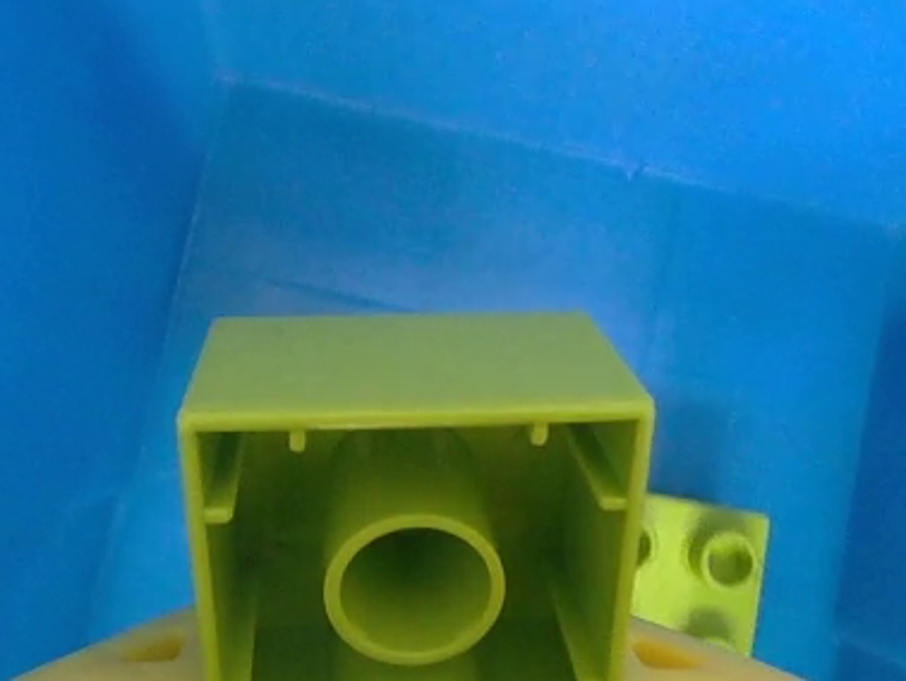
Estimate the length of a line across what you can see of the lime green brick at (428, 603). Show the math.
Actual size ≈ 2.8 cm
Opposite edges: (197, 603), (626, 603)
Apparent size = 626 − 197 = 429 px
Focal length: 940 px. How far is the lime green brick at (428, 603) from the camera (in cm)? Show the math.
Distance = focal length × actual size ÷ apparent size = 940 × 2.8 ÷ 429 = 6.1 cm
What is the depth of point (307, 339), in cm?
7.0
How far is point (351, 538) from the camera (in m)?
0.062
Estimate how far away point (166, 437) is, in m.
0.155
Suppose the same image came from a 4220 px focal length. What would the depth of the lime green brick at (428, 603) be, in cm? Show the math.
Distance = focal length × actual size ÷ apparent size = 4220 × 2.8 ÷ 429 = 27.5 cm
